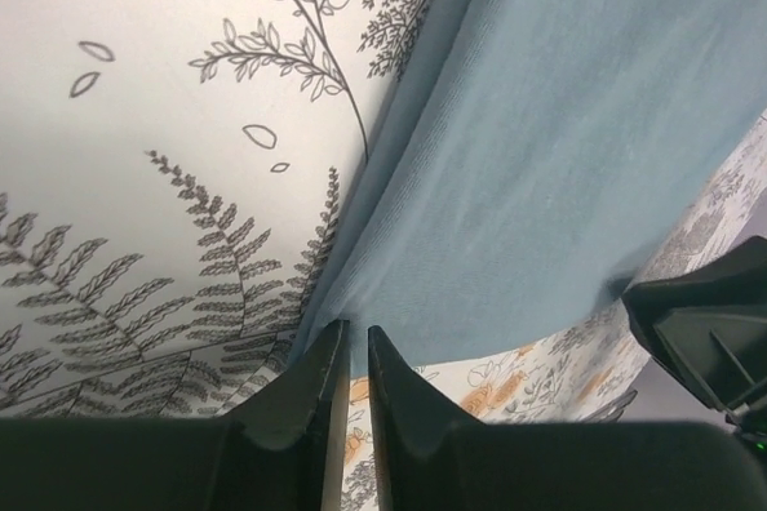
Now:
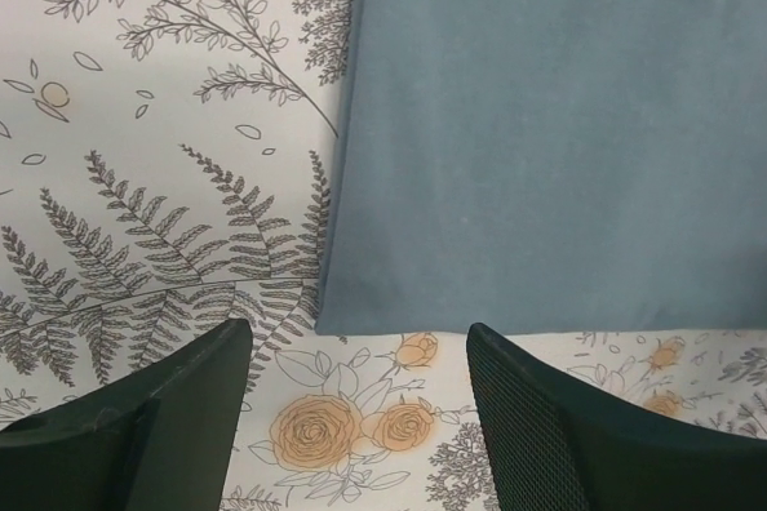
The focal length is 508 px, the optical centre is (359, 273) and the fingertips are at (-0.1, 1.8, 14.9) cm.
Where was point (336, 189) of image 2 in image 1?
[357, 218]
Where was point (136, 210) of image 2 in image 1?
[45, 266]
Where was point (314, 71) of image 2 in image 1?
[367, 54]
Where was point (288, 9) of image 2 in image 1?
out of view
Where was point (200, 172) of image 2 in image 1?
[174, 198]
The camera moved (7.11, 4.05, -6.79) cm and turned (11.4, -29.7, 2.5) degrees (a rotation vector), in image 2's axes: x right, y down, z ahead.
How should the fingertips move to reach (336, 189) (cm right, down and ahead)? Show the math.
Match in image 1: (357, 218)
Lens distortion: small
With the camera's turn undone = (357, 218) rotated by (-11.4, 29.7, -2.5) degrees = (646, 315)
Parallax in x = 646 - 336 = 310 px
Pixels from centre = 646 - 359 = 287 px
Depth = (focal length * move right - pixels from centre * move ahead) / parallax = (508 * 7.11 - 287 * (-6.79)) / 310 = (3611.88 - (-1948.73)) / 310 = 5560.61 / 310 = 17.9 cm
Right of the camera = (x - centre x) * depth / focal length = (336 - 359) * 17.9 / 508 = -0.8 cm
Down from the camera = (y - centre y) * depth / focal length = (189 - 273) * 17.9 / 508 = -3.0 cm
Offset = (right, down, depth) - fingertips = (-0.8, -3.0, 17.9) - (-0.1, 1.8, 14.9) = (-0.7, -4.8, 3.0) cm
Between the fingers? no
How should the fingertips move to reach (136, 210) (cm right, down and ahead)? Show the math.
Match in image 1: (45, 266)
Lens distortion: small
With the camera's turn undone = (45, 266) rotated by (-11.4, 29.7, -2.5) degrees = (341, 370)
Parallax in x = 341 - 136 = 205 px
Pixels from centre = 341 - 359 = -18 px
Depth = (focal length * move right - pixels from centre * move ahead) / parallax = (508 * 7.11 - (-18) * (-6.79)) / 205 = (3611.88 - 122.22) / 205 = 3489.66 / 205 = 17.0 cm
Right of the camera = (x - centre x) * depth / focal length = (136 - 359) * 17.0 / 508 = -7.5 cm
Down from the camera = (y - centre y) * depth / focal length = (210 - 273) * 17.0 / 508 = -2.1 cm
Offset = (right, down, depth) - fingertips = (-7.5, -2.1, 17.0) - (-0.1, 1.8, 14.9) = (-7.4, -3.9, 2.1) cm
Between the fingers? no
